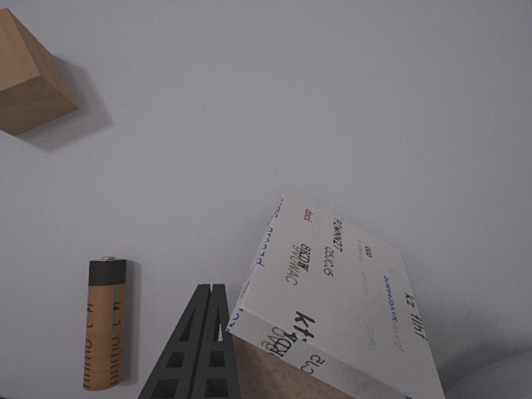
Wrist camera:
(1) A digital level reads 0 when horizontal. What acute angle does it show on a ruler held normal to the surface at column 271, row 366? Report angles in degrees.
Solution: 90
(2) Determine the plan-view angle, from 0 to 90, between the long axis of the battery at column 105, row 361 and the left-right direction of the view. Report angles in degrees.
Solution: 89
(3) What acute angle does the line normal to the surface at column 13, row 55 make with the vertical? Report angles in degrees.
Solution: 0
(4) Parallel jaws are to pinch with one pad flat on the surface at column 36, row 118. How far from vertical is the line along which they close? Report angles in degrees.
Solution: 90
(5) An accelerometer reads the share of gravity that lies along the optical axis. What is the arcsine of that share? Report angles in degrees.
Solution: 80
